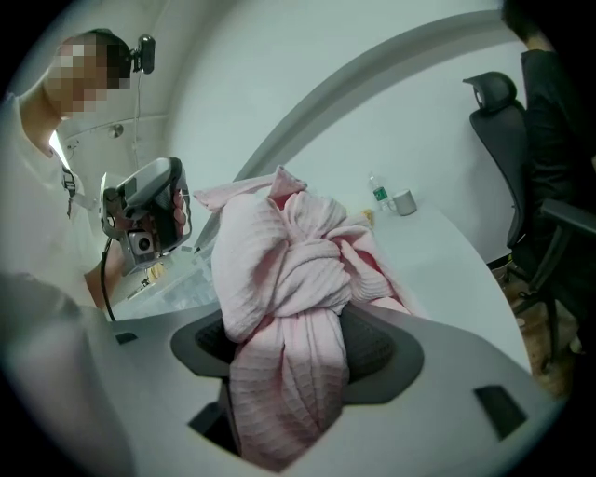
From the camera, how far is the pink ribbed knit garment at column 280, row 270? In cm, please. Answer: 6.9 cm
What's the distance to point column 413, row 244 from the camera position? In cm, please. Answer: 34.3 cm
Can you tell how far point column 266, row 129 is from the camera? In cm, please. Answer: 73.5 cm
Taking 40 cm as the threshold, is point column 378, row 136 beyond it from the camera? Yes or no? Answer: yes
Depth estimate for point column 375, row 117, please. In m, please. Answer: 0.557 m
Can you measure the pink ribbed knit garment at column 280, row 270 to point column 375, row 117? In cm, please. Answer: 91.6 cm
